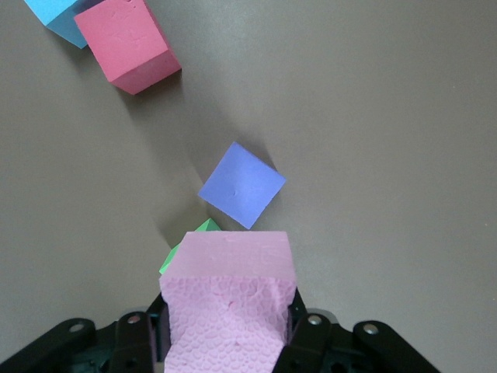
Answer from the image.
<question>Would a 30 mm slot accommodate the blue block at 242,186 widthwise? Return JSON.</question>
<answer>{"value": false}</answer>
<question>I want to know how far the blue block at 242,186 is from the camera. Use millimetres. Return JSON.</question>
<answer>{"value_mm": 279}</answer>
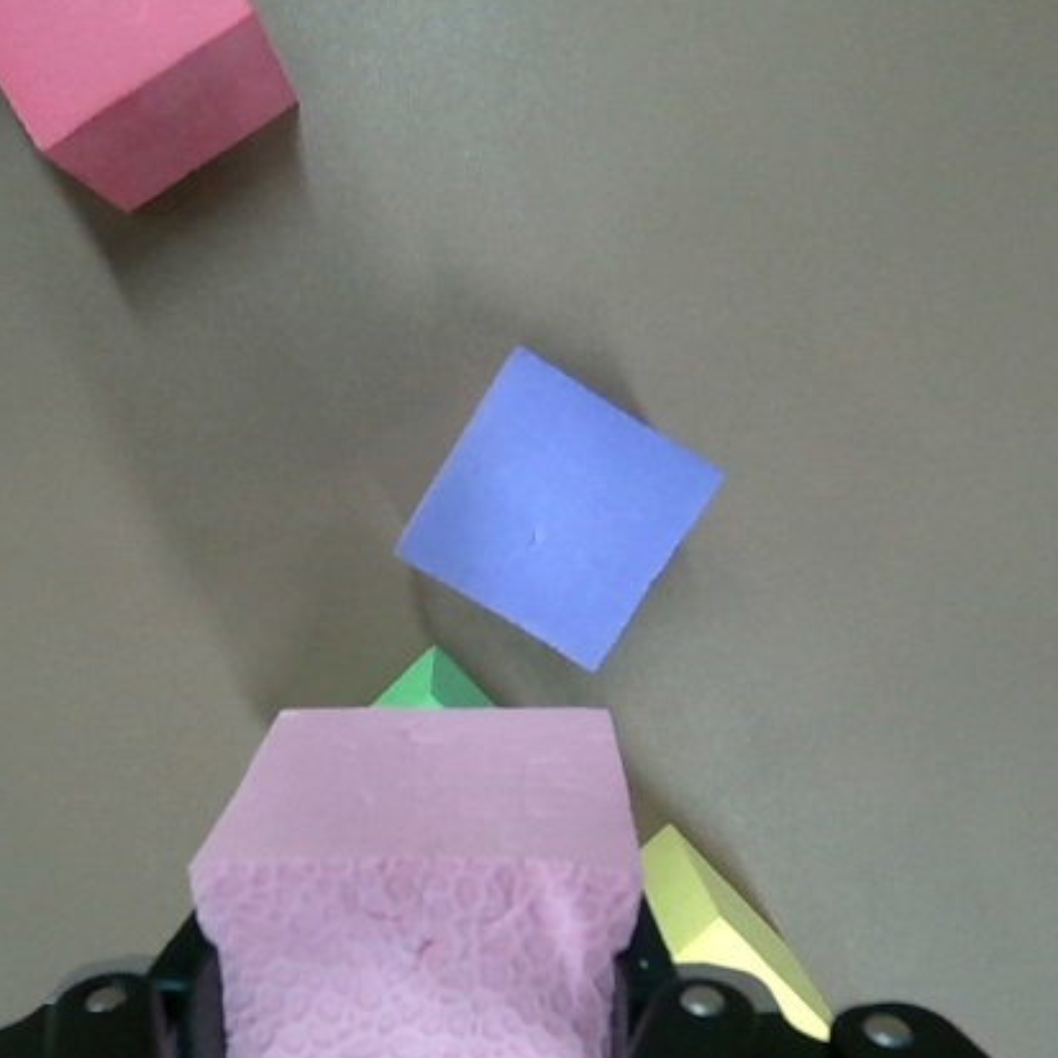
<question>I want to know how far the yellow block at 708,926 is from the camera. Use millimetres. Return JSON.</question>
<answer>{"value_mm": 264}</answer>
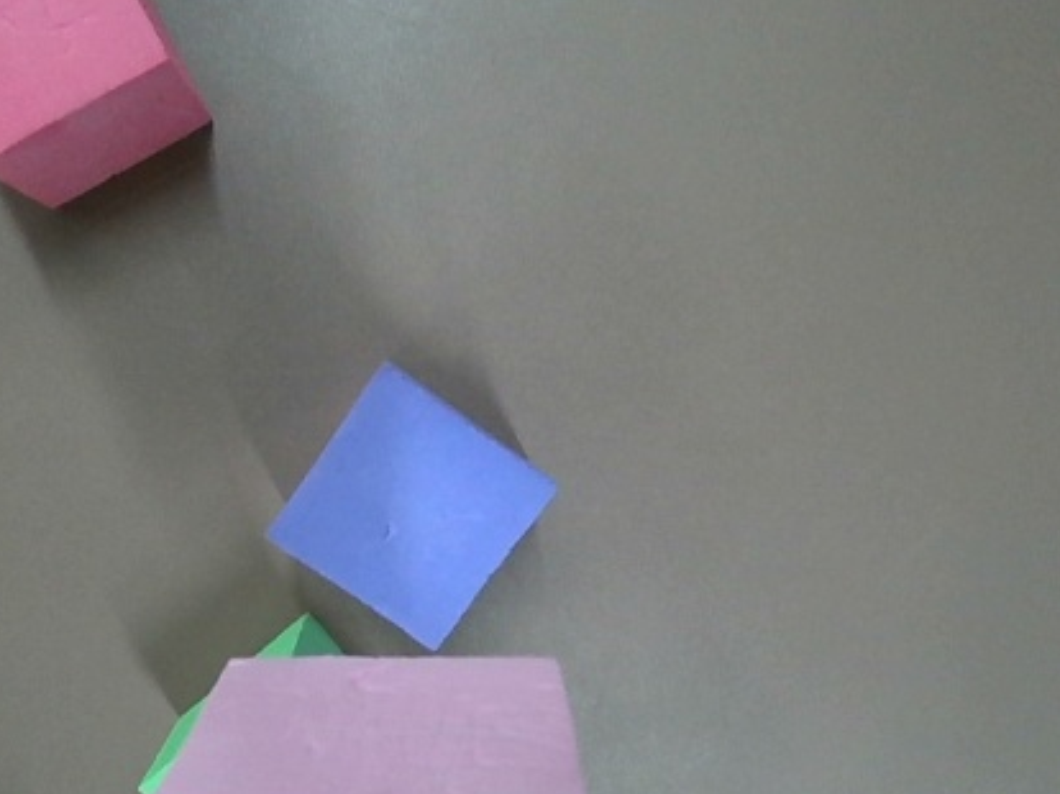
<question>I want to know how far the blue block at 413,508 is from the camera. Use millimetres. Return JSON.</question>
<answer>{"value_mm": 280}</answer>
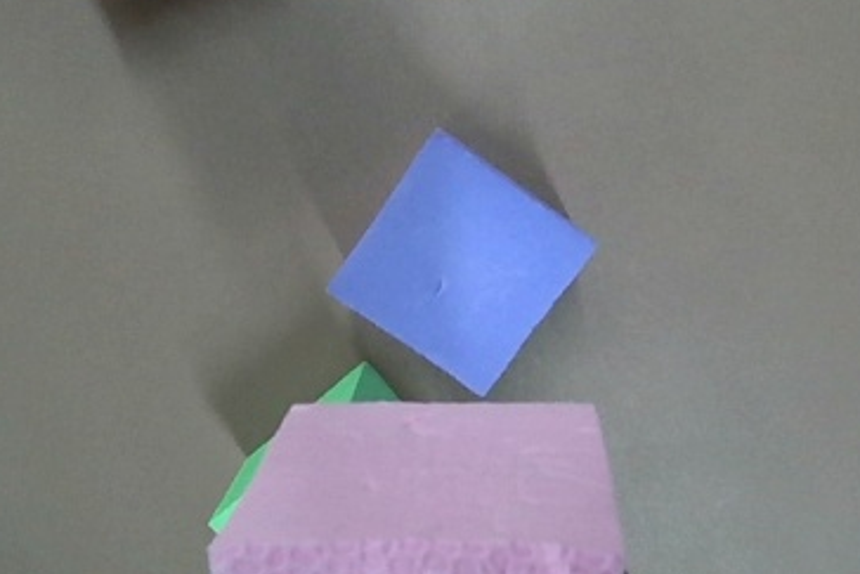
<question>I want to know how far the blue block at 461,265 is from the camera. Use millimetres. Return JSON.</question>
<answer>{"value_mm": 278}</answer>
